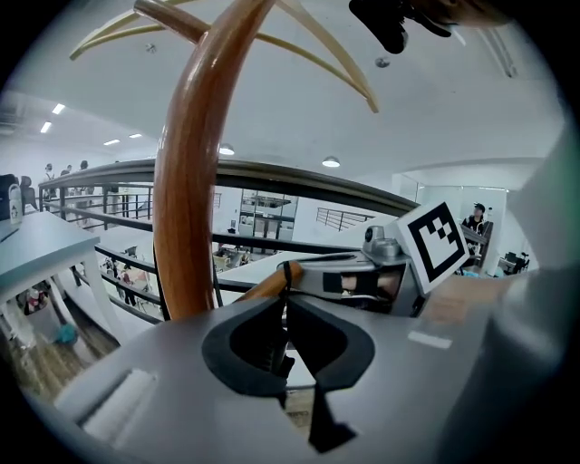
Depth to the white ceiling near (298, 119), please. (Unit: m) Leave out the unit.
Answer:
3.04
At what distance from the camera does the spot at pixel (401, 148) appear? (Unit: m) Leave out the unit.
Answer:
2.22
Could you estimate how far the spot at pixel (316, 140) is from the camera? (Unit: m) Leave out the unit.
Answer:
3.71
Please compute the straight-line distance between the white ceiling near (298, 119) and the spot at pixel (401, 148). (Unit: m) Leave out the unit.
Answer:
2.59
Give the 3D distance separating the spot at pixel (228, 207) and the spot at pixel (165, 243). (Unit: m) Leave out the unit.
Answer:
7.17
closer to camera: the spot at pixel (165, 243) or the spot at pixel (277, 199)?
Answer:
spot at pixel (165, 243)
